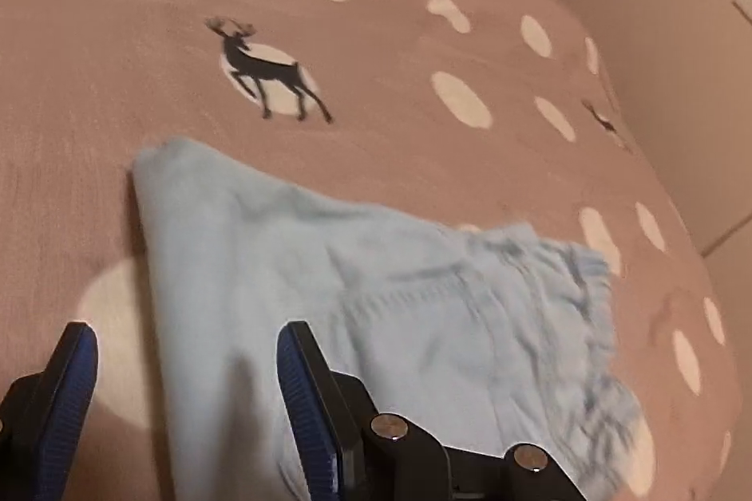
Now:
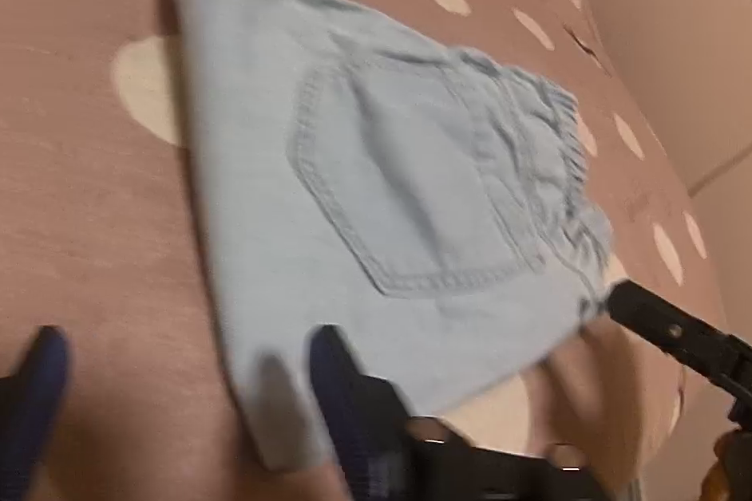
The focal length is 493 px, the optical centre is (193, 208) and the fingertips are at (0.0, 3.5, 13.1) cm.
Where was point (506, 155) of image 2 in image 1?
[526, 367]
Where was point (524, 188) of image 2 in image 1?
[542, 398]
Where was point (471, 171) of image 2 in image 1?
[487, 403]
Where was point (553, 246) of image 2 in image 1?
[569, 448]
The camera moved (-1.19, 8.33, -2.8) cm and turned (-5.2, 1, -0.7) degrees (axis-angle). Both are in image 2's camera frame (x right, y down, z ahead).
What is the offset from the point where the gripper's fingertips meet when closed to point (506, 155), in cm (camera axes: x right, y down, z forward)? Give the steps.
Same point in image 1: (526, 367)
Lens distortion: too large to triangulate
Depth by eye ≈ 20.5 cm
Right of the camera ≈ 15.3 cm
Down from the camera ≈ -2.6 cm
From the fingertips = (right, down, depth) − fingertips = (15.3, -2.6, 20.5) − (0.0, 3.5, 13.1) = (15.3, -6.1, 7.4) cm
Between the fingers? no
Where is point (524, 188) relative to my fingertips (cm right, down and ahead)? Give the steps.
Same point in image 1: (542, 398)
Lens distortion: too large to triangulate
Depth by eye ≈ 20.3 cm
Right of the camera ≈ 16.3 cm
Down from the camera ≈ -1.0 cm
From the fingertips = (right, down, depth) − fingertips = (16.3, -1.0, 20.3) − (0.0, 3.5, 13.1) = (16.3, -4.5, 7.2) cm
Between the fingers? no
